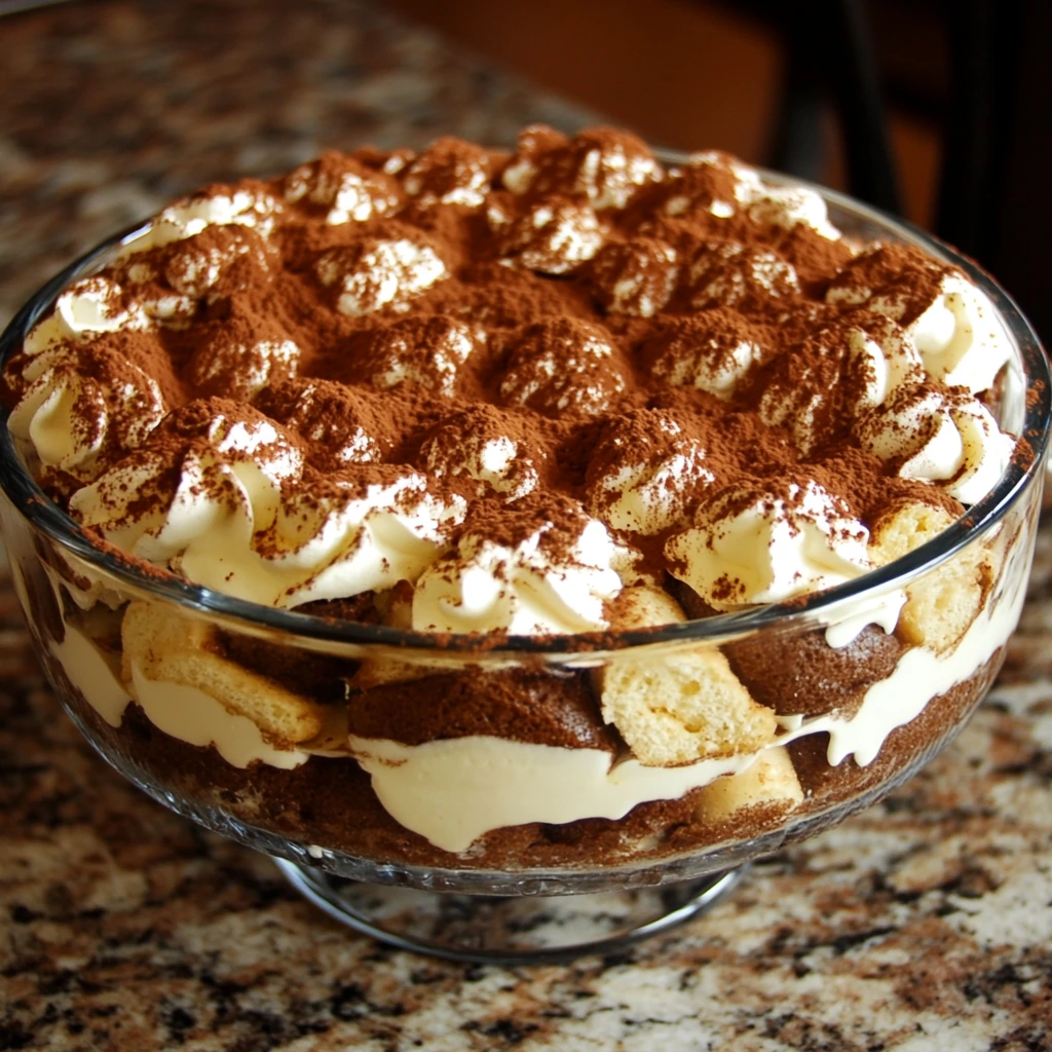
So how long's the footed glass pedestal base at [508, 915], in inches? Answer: 4.0 inches.
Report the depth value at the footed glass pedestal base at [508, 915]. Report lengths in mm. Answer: 506 millimeters.
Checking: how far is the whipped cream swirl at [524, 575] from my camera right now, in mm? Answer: 429 millimeters.
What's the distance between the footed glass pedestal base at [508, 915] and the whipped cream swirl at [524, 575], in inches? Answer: 4.4 inches.
